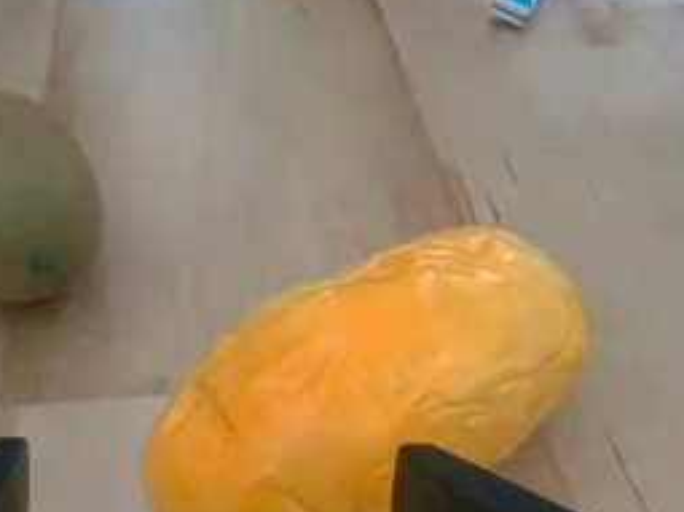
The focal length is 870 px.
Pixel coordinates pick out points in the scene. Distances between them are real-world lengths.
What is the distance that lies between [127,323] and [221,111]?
11.0cm

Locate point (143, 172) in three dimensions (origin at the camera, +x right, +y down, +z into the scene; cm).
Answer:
(-6.8, -2.9, 29.5)

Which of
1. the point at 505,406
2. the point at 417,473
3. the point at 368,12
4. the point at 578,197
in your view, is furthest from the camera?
the point at 368,12

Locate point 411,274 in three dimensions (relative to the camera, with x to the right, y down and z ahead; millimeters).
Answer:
(14, 4, 197)

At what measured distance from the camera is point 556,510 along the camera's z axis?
0.089m

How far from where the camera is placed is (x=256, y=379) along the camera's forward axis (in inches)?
6.63

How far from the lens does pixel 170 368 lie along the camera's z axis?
0.755ft

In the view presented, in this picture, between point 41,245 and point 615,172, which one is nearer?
point 41,245

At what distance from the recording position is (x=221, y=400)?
0.546 ft

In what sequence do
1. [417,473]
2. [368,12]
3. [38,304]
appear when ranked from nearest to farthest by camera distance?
1. [417,473]
2. [38,304]
3. [368,12]

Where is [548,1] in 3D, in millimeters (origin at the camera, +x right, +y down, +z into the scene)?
(81, -103, 390)

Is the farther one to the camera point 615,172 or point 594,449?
point 615,172

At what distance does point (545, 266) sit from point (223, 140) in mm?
139

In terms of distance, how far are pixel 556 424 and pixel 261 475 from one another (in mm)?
95

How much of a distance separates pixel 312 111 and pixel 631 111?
108 mm

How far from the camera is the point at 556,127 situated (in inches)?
12.69

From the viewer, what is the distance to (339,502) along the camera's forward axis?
0.531 feet

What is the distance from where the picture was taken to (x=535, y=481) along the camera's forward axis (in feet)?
0.698

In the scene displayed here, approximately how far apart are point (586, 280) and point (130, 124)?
16.3 cm

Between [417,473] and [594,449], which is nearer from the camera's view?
[417,473]

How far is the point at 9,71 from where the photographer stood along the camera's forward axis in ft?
1.129

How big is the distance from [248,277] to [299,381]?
3.75 inches

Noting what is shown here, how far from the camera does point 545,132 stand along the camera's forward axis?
1.048 ft
